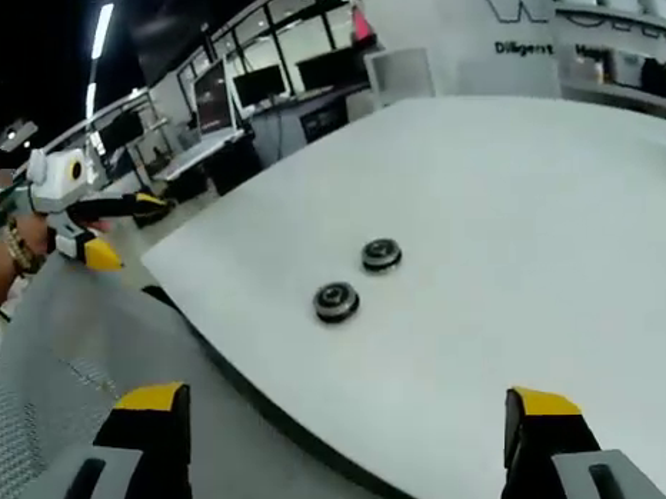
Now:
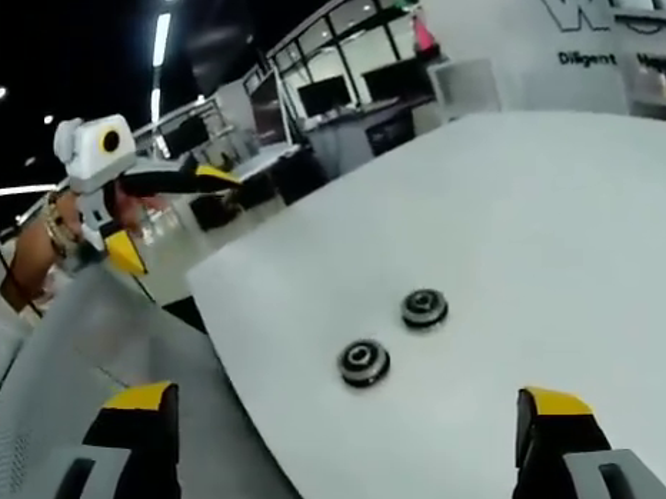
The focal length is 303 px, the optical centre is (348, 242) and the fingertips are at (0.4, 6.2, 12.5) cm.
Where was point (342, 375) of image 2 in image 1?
[317, 312]
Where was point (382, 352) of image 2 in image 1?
[351, 292]
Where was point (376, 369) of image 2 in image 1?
[347, 305]
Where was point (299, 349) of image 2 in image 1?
[272, 300]
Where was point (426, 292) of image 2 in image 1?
[382, 241]
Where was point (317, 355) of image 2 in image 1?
[290, 299]
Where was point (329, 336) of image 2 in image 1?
[298, 283]
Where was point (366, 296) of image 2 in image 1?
[327, 249]
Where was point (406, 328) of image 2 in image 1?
[367, 271]
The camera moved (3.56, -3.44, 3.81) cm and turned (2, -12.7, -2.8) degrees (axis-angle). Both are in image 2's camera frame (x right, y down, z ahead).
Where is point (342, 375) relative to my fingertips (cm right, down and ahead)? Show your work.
Same point in image 1: (317, 312)
Lens distortion: too large to triangulate
Estimated depth ≈ 23.3 cm
Right of the camera ≈ -0.5 cm
Down from the camera ≈ 10.9 cm
Offset = (right, down, depth) − fingertips = (-0.5, 10.9, 23.3) − (0.4, 6.2, 12.5) = (-0.9, 4.7, 10.8) cm
Would the fingertips close on that exact spot? no
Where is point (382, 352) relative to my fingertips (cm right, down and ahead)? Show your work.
Same point in image 1: (351, 292)
Lens distortion: too large to triangulate
Estimated depth ≈ 23.4 cm
Right of the camera ≈ 2.8 cm
Down from the camera ≈ 8.9 cm
Offset = (right, down, depth) − fingertips = (2.8, 8.9, 23.4) − (0.4, 6.2, 12.5) = (2.4, 2.7, 10.9) cm
Would the fingertips close on that exact spot? no
